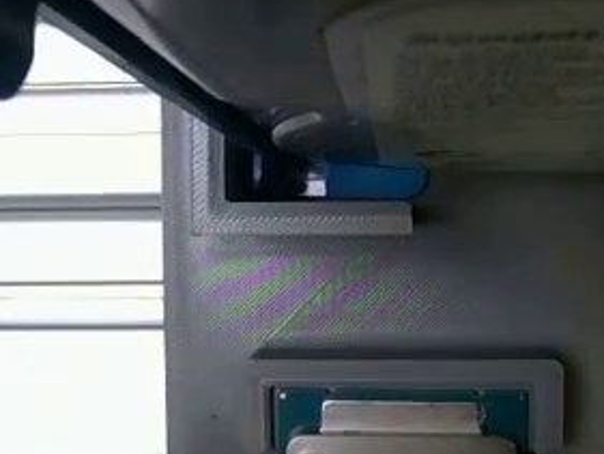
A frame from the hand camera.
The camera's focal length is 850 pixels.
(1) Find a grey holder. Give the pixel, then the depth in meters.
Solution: (368, 276), 0.158 m
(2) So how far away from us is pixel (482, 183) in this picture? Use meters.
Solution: 0.157
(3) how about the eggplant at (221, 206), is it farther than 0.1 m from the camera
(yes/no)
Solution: Not visible
